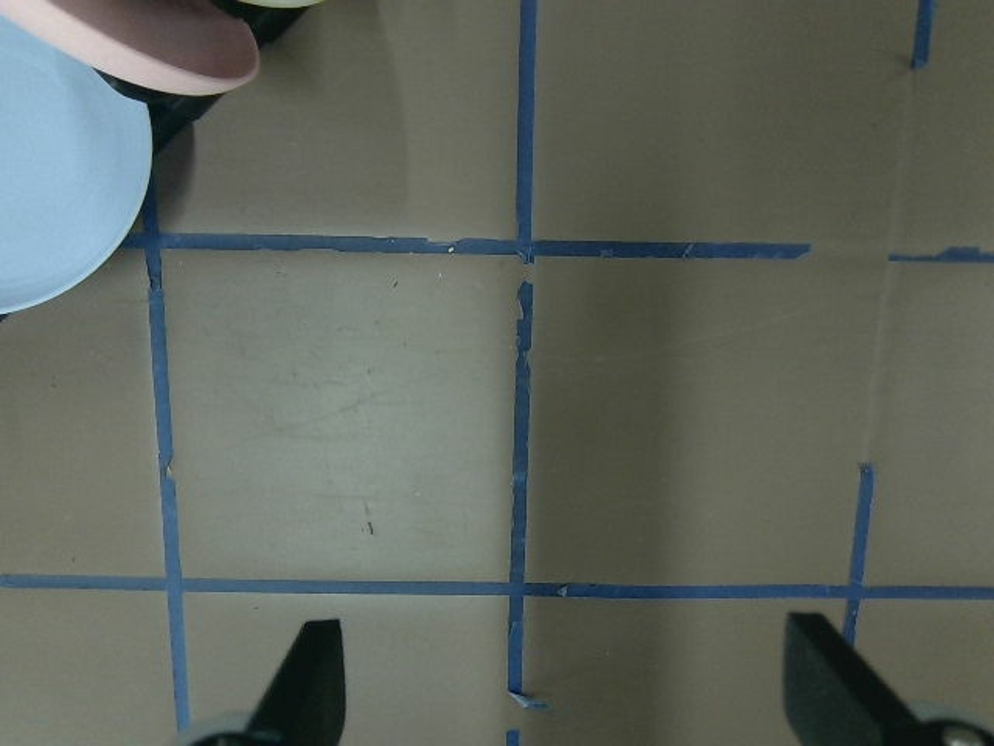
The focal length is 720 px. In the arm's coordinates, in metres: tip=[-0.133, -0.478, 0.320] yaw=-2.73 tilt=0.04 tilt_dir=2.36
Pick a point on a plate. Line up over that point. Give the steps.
Plate: at (73, 139)
Going straight down, the gripper lands at: (515, 386)
Offset right in the picture ≈ -0.262 m
Offset up in the picture ≈ 0.162 m
Picture right, in the arm's axes = (cos(yaw), sin(yaw)) = (cos(-2.73), sin(-2.73)) = (-0.916, -0.400)
Picture up, in the arm's axes = (-sin(yaw), cos(yaw)) = (0.400, -0.916)
Move = offset right · picture right + offset up · picture up = -0.262 · (-0.916, -0.400) + 0.162 · (0.400, -0.916) = (0.305, -0.044) m
New position = tip + move = (-0.133, -0.478) + (0.305, -0.044) = (0.172, -0.522) m
Length of the move = √(0.305² + (-0.044)²) = 0.308 m
Lined up before moving (within 0.02 m)? 0.308 ≥ 0.02, so no
